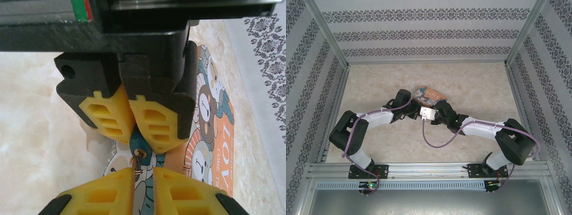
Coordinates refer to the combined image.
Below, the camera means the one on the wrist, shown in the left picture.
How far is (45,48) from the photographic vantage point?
5.7 cm

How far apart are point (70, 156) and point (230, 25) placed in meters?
0.56

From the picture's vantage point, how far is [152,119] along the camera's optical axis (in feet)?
0.26

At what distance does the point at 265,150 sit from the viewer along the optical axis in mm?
473

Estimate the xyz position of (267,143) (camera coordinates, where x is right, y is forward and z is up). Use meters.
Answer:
(0.337, 0.469, -0.091)

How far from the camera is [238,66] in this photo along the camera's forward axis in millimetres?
504

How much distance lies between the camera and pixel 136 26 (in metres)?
0.05

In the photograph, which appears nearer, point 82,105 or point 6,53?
point 82,105

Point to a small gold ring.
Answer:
[136,170]

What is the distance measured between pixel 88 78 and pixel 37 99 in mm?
123

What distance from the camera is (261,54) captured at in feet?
1.51

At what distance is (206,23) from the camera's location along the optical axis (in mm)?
417

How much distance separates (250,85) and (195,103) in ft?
1.69

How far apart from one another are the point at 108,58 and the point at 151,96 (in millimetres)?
20

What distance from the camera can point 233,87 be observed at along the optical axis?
41.9 centimetres

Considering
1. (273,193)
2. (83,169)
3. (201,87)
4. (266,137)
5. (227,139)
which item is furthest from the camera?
(266,137)

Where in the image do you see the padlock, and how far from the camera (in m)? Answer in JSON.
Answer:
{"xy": [137, 145], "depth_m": 0.101}

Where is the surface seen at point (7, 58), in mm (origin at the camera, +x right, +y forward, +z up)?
(-121, 155, 45)
